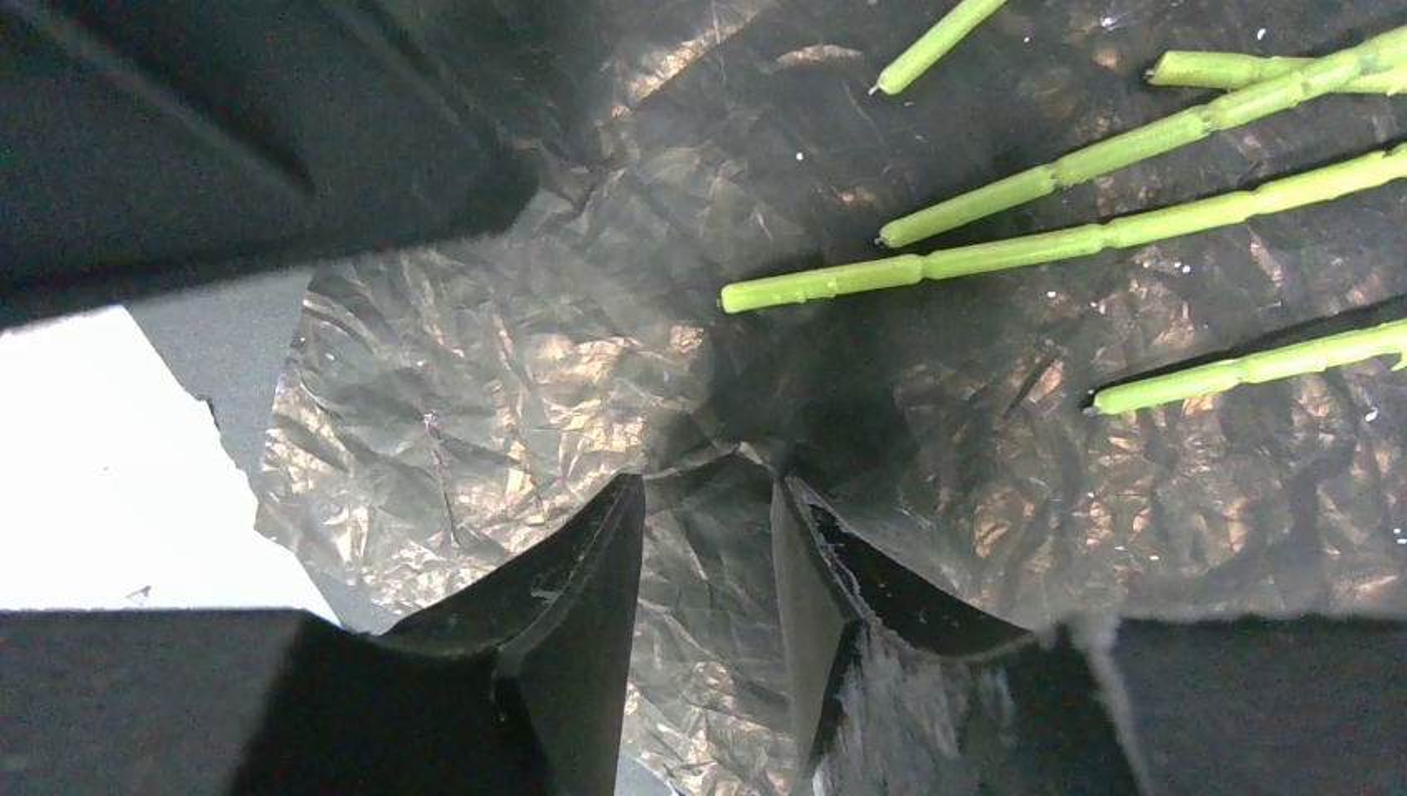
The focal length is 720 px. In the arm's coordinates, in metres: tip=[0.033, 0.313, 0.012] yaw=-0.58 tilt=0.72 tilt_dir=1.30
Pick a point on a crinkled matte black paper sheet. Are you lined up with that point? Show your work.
Crinkled matte black paper sheet: pixel (498, 365)
Where the gripper would land if it went straight down: (711, 478)
Gap right in the picture ≈ -0.049 m
Gap up in the picture ≈ 0.024 m
Picture right, in the arm's axes = (cos(yaw), sin(yaw)) = (cos(-0.58), sin(-0.58)) = (0.836, -0.548)
Picture up, in the arm's axes = (-sin(yaw), cos(yaw)) = (0.548, 0.836)
Move = gap right * picture right + gap up * picture up = -0.049 * (0.836, -0.548) + 0.024 * (0.548, 0.836) = (-0.028, 0.047) m
Goal = tip + move = (0.033, 0.313) + (-0.028, 0.047) = (0.005, 0.360) m
Length of the move = sqrt((-0.028)^2 + 0.047^2) = 0.055 m
Lined up (within 0.02 m)? 0.055 >= 0.02, so no
